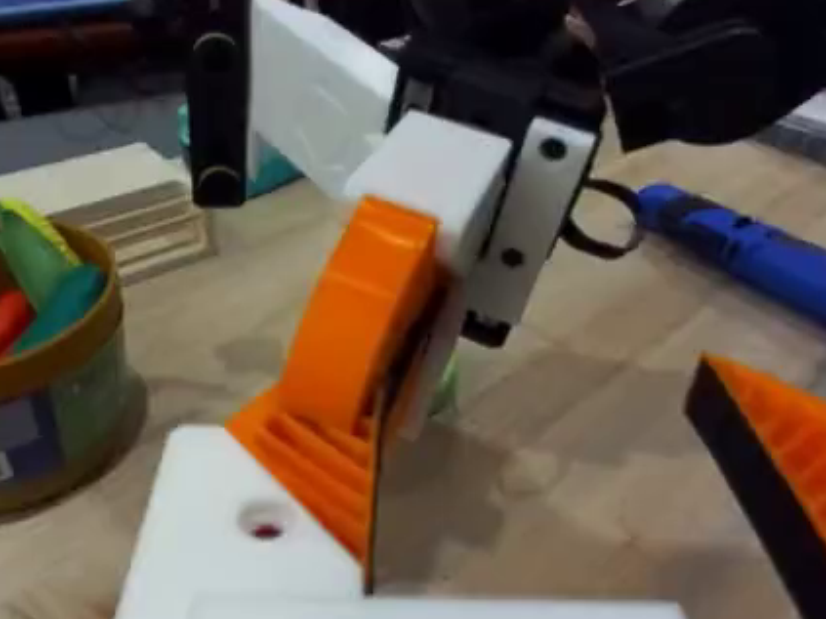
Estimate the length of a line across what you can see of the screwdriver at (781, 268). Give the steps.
Actual size ≈ 4.5 cm
Edge pixels: (768, 296), (796, 238)
Size in the image = sqrt((796 - 768)^2 + (296 - 238)^2) = 64 px
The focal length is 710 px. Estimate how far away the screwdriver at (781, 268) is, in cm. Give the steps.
Distance = focal length * actual size / size in the image = 710 * 4.5 / 64 = 49.9 cm
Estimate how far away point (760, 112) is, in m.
0.256
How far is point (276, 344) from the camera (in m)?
0.460
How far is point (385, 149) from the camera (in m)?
0.185
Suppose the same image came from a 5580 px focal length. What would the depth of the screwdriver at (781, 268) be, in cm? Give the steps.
Distance = focal length * actual size / size in the image = 5580 * 4.5 / 64 = 392.3 cm
